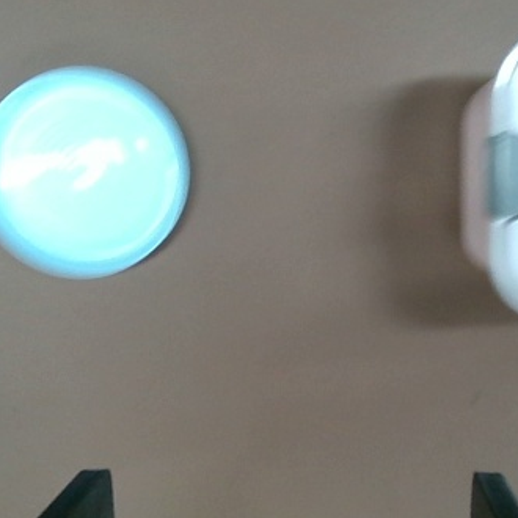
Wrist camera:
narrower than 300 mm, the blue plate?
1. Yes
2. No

1

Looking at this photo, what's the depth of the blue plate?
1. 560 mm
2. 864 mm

1

